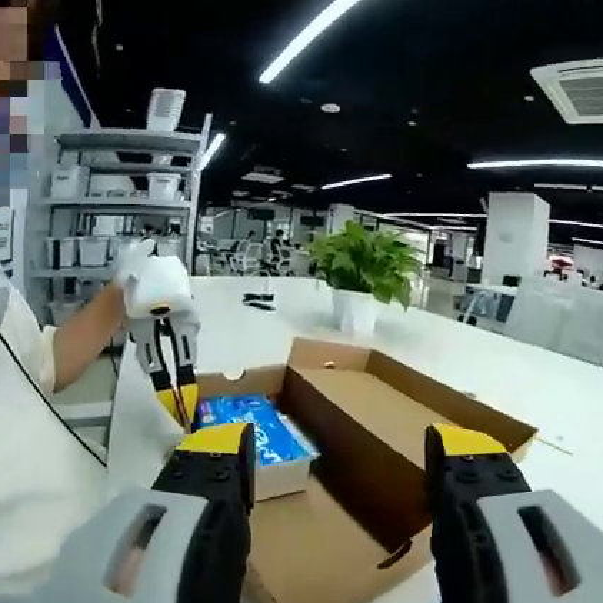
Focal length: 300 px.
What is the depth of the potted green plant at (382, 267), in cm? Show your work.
Real size ≈ 26.1 cm
Edges: (332, 288), (414, 254)
Size in the image = sqrt((414 - 332)^2 + (288 - 254)^2) = 89 px
Depth = focal length * real size / size in the image = 300 * 26.1 / 89 = 88.0 cm
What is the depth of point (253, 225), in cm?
546.5
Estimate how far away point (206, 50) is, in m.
1.915
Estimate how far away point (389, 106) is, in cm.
286.1
